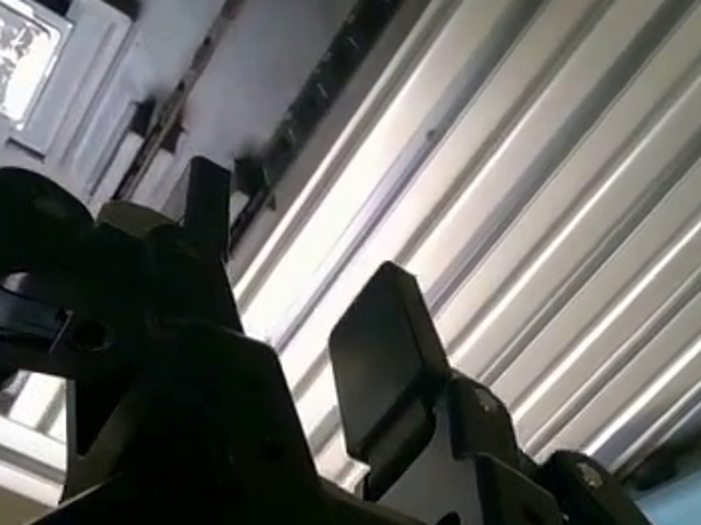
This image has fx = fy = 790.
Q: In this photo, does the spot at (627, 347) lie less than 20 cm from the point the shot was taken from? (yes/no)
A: no
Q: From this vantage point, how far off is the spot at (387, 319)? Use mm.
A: Approximately 141 mm.
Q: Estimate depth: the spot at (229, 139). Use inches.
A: It's 9.8 in away.
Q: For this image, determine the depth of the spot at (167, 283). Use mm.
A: It's 106 mm away.
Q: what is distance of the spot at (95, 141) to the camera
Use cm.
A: 24.2 cm, roughly.
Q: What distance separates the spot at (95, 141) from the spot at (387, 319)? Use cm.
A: Roughly 14.1 cm.
